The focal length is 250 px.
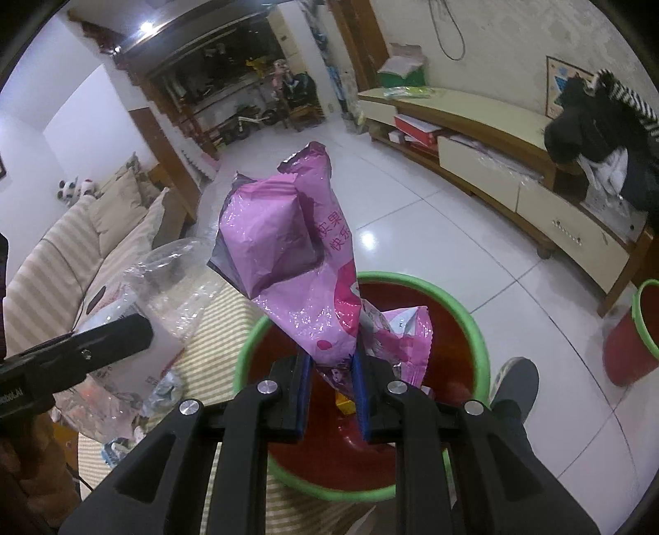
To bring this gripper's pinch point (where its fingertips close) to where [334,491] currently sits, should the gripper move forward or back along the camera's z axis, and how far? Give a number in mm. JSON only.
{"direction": "forward", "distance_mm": 20}

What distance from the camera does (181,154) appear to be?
6.884ft

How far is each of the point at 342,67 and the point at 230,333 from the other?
9.669 feet

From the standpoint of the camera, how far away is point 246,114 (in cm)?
356.5

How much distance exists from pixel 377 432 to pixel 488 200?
3.688 feet

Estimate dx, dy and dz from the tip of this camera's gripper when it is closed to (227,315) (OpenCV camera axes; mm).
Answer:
(-158, 23, 232)

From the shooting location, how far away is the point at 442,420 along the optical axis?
0.212 ft

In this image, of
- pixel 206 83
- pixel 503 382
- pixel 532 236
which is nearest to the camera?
pixel 503 382

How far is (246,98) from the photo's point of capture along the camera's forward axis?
3485 mm

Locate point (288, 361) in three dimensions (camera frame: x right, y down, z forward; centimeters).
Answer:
(-1.6, 3.4, 9.6)

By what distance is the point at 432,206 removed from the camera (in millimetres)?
1066

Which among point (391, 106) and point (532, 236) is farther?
point (391, 106)

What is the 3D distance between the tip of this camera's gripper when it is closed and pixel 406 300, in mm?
181

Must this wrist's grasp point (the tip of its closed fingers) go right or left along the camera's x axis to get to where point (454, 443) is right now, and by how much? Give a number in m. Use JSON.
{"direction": "right", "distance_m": 0.038}

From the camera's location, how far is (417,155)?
49.50 inches

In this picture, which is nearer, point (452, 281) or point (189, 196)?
point (452, 281)

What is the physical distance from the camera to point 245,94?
3.417 metres

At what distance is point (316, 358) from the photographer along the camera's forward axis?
0.103 m

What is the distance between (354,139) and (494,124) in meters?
1.464

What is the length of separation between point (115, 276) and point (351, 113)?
7.178ft

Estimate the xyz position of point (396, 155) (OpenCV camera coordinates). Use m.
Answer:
(0.438, -0.798, 1.491)

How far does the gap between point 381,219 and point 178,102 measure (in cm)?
355.5

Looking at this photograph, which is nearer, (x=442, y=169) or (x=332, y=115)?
(x=442, y=169)

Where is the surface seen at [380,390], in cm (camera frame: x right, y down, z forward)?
(1.7, 3.8, 7.8)

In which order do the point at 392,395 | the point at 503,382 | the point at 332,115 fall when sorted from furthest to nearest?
the point at 332,115 → the point at 503,382 → the point at 392,395

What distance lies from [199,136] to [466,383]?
389.6 cm

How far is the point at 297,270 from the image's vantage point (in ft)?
0.326
